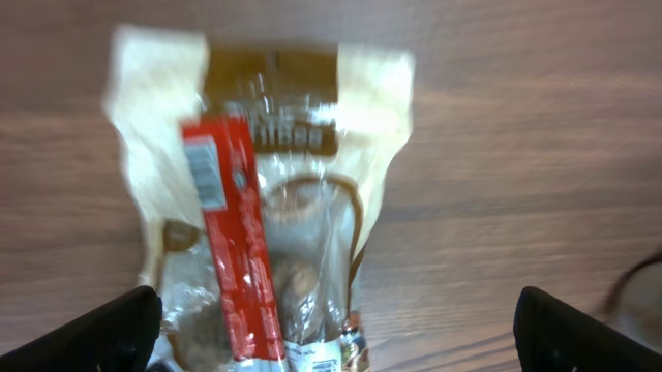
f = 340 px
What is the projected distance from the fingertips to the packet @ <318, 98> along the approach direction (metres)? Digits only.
0.112

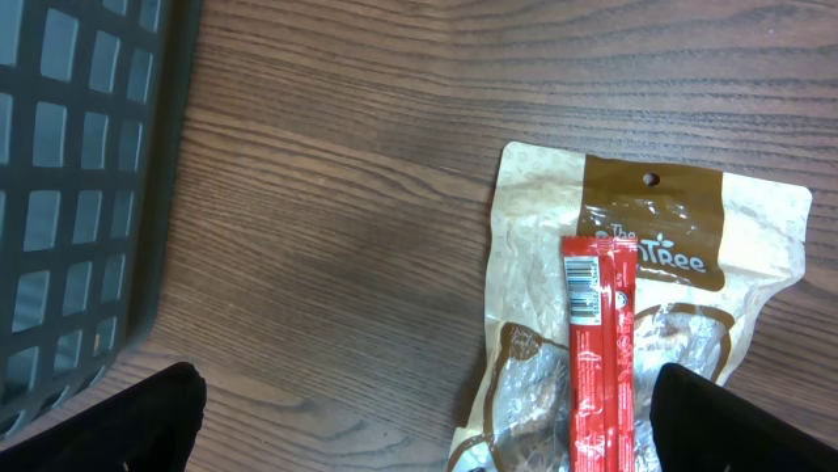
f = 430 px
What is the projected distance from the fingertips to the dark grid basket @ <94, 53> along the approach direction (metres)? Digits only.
0.131

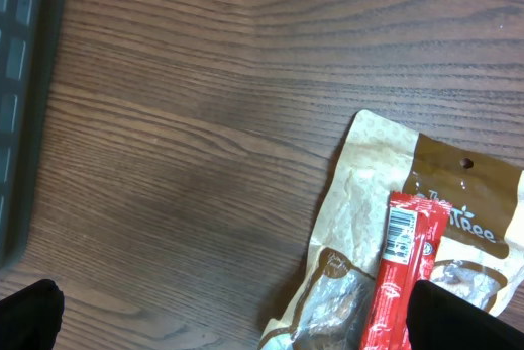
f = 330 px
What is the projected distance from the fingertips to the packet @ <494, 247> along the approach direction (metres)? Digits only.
0.096

